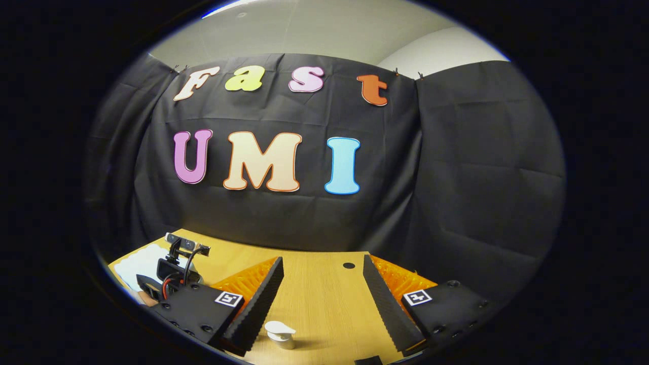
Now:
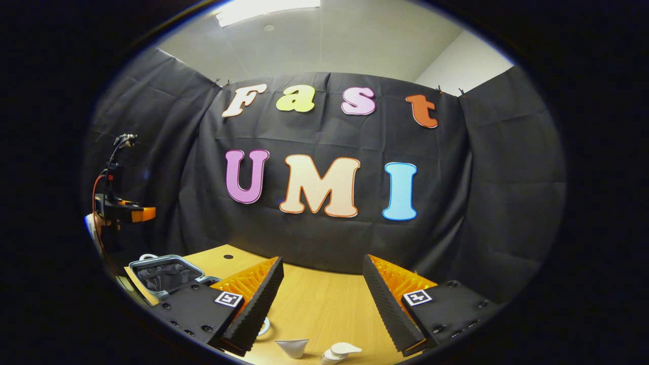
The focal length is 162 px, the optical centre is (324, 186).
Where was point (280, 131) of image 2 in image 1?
[226, 110]
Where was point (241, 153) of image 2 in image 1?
[187, 134]
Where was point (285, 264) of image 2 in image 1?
[235, 244]
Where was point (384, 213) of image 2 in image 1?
[326, 186]
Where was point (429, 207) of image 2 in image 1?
[373, 181]
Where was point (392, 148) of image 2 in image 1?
[336, 123]
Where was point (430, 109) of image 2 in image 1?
[381, 89]
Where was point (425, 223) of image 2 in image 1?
[369, 198]
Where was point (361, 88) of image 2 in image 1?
[311, 68]
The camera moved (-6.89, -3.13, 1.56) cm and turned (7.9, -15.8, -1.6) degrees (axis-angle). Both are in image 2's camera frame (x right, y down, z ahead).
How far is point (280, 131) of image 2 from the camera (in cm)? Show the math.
Same point in image 1: (226, 110)
Lens distortion: too large to triangulate
Depth by eye ~ 82.3 cm
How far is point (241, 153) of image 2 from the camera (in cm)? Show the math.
Same point in image 1: (187, 134)
Lens distortion: too large to triangulate
Depth by eye ~ 80.5 cm
